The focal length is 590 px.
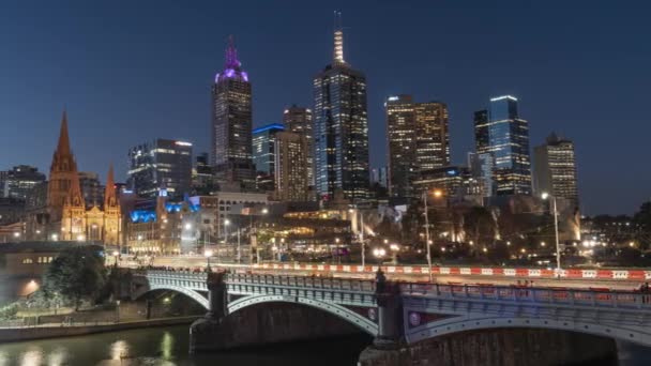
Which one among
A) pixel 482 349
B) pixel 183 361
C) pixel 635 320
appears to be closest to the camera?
pixel 635 320

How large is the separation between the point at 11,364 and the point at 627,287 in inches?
2297

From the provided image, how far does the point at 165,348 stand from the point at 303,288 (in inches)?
1010

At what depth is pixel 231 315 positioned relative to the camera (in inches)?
2643

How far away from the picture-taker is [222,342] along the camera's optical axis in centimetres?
6556

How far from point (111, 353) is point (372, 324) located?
3502 cm

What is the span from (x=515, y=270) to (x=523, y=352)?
6.87 meters

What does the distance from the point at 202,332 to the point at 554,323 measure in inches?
1637

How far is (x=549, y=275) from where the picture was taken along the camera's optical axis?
47688 mm

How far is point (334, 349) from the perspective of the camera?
65375 millimetres

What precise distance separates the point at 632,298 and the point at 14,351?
63.9 m

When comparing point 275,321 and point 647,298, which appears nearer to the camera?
point 647,298

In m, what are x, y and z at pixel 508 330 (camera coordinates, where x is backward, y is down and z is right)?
(-48.44, 12.06, 14.96)

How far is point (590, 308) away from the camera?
32.4m

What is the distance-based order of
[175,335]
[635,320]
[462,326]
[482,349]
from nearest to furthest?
[635,320]
[462,326]
[482,349]
[175,335]

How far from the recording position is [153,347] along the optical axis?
6969 cm

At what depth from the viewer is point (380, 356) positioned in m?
41.9

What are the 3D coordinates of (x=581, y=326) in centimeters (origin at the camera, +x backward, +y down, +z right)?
(-3306, 806, 1434)

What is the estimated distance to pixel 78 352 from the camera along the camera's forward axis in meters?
66.7

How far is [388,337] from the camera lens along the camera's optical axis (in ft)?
141

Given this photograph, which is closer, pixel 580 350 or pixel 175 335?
pixel 580 350

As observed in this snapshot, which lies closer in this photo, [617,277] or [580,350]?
[617,277]

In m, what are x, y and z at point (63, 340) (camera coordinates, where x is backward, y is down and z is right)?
(-73.19, 19.56, -32.41)
